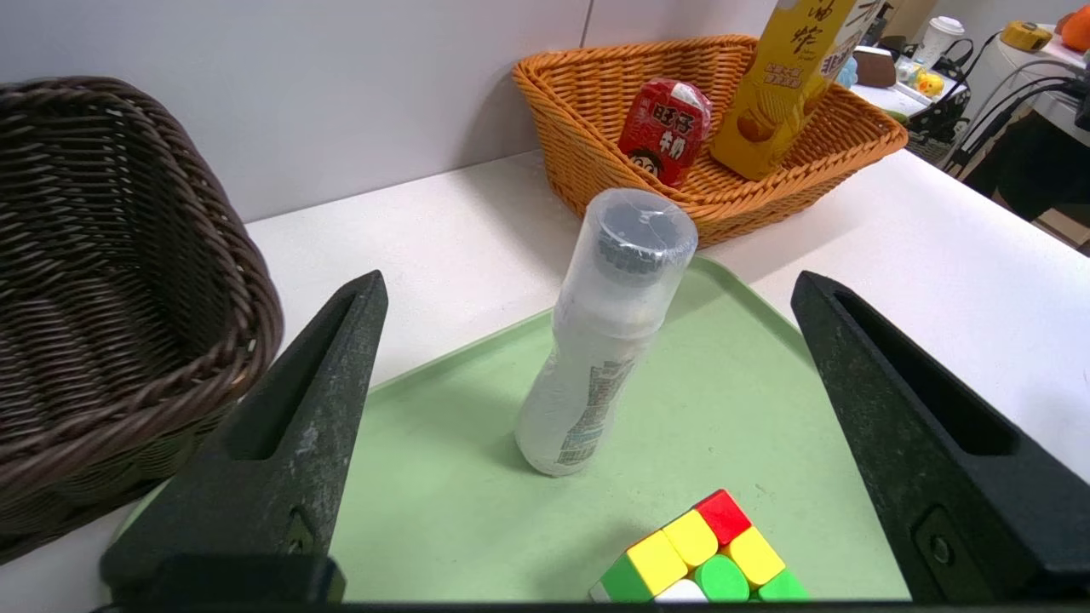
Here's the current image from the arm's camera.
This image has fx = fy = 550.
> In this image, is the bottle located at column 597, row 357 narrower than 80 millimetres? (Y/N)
Y.
